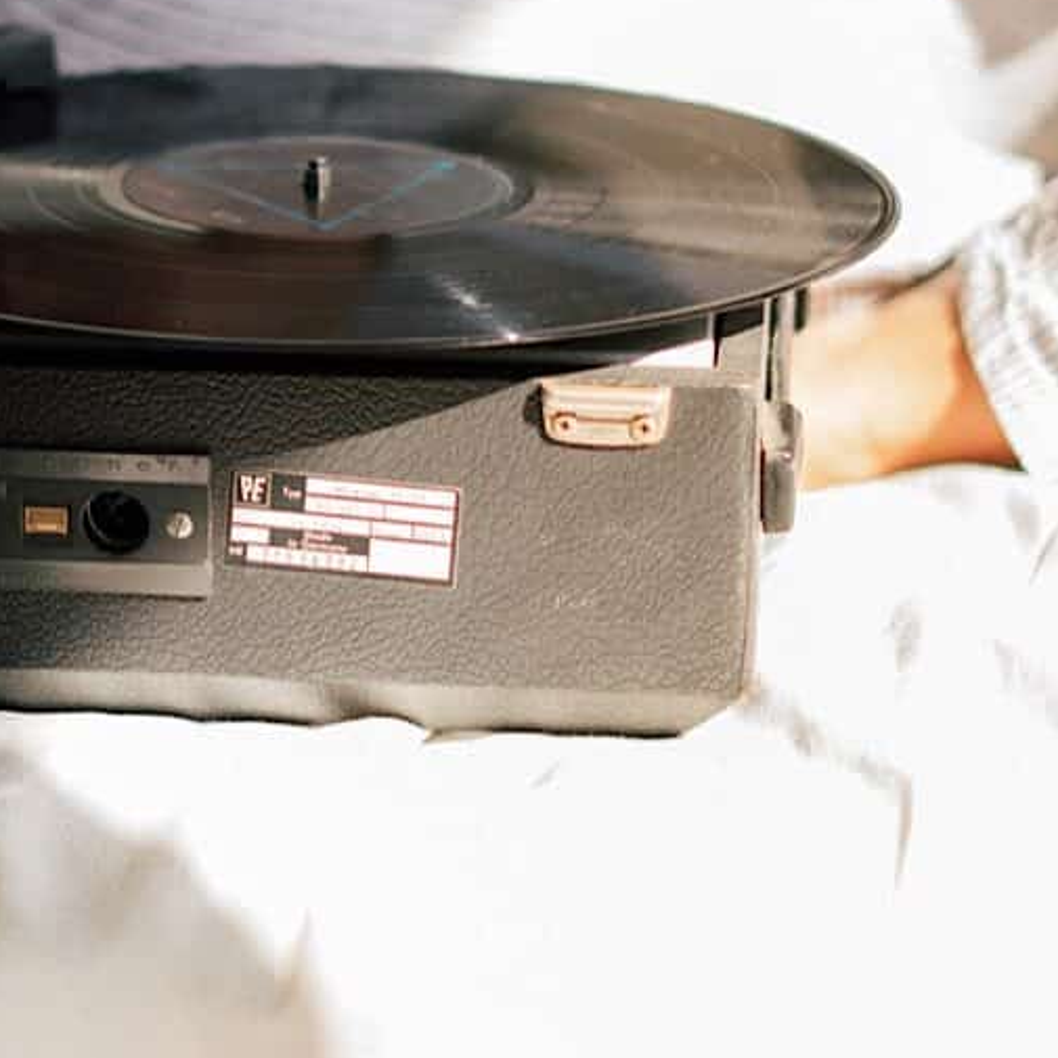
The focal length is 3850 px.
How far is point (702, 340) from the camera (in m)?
0.961
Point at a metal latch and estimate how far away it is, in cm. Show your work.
Pixel: (604, 413)
Endpoints: (541, 411), (667, 415)
Size in pixels = √((667 − 541)² + (415 − 411)²) = 126 px
True size ≈ 3.1 cm
Depth = focal length × true size ÷ size in pixels = 3850 × 3.1 ÷ 126 = 94.7 cm
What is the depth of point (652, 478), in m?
0.948
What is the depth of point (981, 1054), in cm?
90.1
